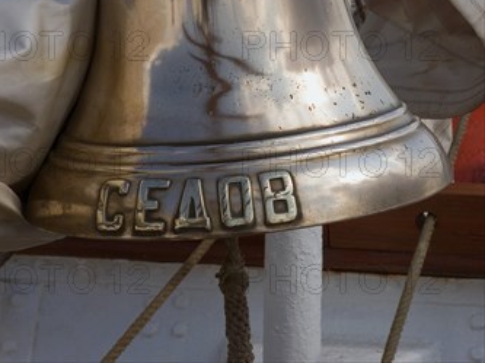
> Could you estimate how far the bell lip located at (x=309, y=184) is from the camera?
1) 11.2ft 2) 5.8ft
2
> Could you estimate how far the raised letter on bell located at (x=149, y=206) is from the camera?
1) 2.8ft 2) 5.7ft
2
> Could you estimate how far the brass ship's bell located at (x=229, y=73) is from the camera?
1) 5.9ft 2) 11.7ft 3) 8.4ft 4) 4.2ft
1
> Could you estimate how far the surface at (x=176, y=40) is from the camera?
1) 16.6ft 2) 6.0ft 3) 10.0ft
2
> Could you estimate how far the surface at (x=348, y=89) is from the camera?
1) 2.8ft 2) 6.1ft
2
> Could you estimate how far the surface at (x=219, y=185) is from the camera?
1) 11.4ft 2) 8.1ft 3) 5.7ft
3
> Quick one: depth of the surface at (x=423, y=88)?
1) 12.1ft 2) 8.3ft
2
